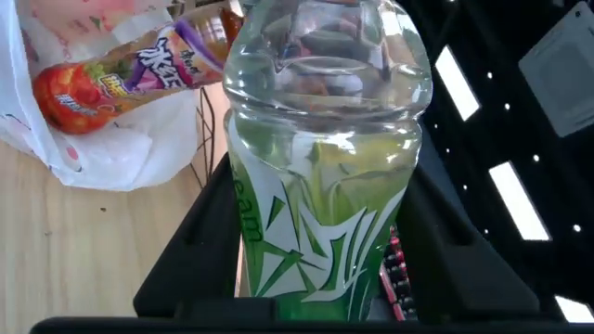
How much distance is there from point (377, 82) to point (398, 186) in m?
0.033

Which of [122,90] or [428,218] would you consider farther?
[122,90]

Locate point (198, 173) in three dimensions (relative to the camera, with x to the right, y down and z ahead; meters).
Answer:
(-0.172, 0.013, 0.525)

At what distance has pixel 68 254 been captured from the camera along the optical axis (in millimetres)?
239

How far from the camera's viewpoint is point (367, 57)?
8.2cm

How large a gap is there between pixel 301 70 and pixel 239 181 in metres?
0.038

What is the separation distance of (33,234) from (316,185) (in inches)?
9.49

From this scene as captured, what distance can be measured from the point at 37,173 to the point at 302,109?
261 mm

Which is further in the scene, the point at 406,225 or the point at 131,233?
the point at 131,233

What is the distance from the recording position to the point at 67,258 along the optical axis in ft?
0.775

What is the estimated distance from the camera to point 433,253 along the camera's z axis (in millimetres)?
81

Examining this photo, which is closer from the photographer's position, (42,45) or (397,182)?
(397,182)

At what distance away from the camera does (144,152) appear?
297mm

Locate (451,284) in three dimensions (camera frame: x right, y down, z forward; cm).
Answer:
(3.6, 2.7, 7.1)

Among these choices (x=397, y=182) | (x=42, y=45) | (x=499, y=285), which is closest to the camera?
(x=499, y=285)

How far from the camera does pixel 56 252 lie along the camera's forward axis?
0.229 meters

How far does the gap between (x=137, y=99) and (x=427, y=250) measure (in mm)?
270

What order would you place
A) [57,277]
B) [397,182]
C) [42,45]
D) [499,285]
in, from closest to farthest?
[499,285] → [397,182] → [57,277] → [42,45]

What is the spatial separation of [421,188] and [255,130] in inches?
2.27

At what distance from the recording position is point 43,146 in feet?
0.702

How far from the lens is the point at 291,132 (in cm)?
8.4

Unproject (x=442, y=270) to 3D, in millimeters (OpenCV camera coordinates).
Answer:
(36, 26, 76)

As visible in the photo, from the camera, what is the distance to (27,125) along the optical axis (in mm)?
211
